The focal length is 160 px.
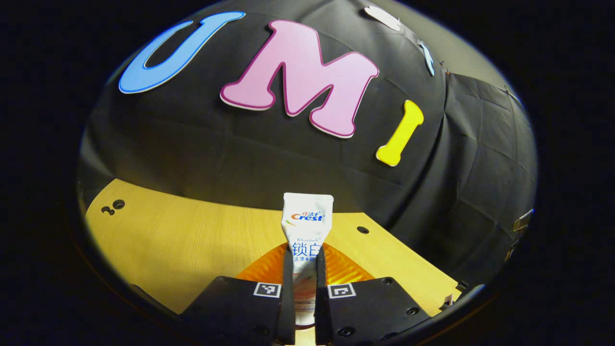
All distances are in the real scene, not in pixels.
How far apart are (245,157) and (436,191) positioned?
3.060 feet

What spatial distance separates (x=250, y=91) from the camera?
26.4 centimetres

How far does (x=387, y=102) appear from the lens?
38.0cm

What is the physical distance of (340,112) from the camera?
36.0 centimetres

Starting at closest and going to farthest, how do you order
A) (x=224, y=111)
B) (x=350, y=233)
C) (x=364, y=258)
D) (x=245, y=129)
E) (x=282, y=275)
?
(x=282, y=275), (x=224, y=111), (x=245, y=129), (x=364, y=258), (x=350, y=233)

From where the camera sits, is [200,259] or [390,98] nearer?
[200,259]

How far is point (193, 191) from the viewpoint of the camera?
35.4 centimetres

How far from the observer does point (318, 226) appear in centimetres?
13.1

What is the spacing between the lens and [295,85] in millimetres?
286

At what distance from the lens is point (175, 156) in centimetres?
27.7

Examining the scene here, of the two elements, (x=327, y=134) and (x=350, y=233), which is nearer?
(x=327, y=134)

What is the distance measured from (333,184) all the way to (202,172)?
0.393m

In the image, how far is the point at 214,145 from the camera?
306 mm

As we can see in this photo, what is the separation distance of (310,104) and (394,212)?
2.511ft

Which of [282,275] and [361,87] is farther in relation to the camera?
[361,87]

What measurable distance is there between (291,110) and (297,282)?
35.1 centimetres

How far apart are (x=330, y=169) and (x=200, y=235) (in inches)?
16.12

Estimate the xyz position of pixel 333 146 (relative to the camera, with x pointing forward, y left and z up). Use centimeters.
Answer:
(41.6, -7.7, 9.5)

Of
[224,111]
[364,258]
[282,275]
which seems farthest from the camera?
[364,258]

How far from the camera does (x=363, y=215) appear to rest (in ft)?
2.144

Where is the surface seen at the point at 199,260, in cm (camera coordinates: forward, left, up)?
(20.6, 21.0, -18.7)

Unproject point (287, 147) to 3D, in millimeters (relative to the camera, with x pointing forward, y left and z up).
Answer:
(375, 46, 83)

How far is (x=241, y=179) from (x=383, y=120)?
46.6 cm
